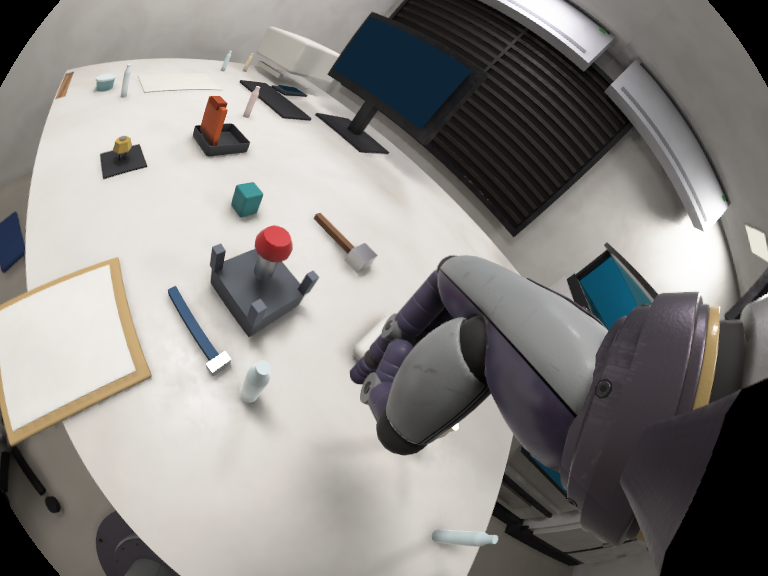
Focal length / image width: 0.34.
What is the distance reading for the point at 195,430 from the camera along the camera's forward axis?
0.804 ft

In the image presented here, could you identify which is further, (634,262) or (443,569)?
(634,262)

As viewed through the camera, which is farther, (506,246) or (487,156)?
(506,246)

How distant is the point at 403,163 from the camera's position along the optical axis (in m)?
1.363

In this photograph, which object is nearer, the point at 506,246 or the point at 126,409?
the point at 126,409

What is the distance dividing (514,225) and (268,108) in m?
2.240

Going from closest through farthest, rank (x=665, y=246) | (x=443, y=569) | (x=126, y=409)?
(x=126, y=409), (x=443, y=569), (x=665, y=246)

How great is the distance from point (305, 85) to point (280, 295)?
1834 mm

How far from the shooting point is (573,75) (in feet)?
4.350

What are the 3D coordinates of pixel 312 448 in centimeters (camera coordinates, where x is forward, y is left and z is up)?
(32.8, 10.6, -23.9)

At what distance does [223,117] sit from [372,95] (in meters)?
0.840

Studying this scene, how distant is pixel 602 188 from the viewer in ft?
5.609

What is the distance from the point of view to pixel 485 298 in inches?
3.28

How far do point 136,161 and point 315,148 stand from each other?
2.122ft

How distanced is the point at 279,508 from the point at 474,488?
40.7 centimetres

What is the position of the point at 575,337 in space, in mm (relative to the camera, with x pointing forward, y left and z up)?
(50, -46, -12)

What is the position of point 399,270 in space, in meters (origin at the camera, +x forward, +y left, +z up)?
(0.717, -0.043, 0.048)

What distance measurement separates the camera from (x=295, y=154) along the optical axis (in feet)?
2.521

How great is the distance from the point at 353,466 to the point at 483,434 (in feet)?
1.174

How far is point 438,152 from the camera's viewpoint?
227.8 centimetres

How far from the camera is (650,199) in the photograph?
1446 mm

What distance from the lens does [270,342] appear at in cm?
39.1

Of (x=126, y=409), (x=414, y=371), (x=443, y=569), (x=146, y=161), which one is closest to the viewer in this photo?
(x=414, y=371)
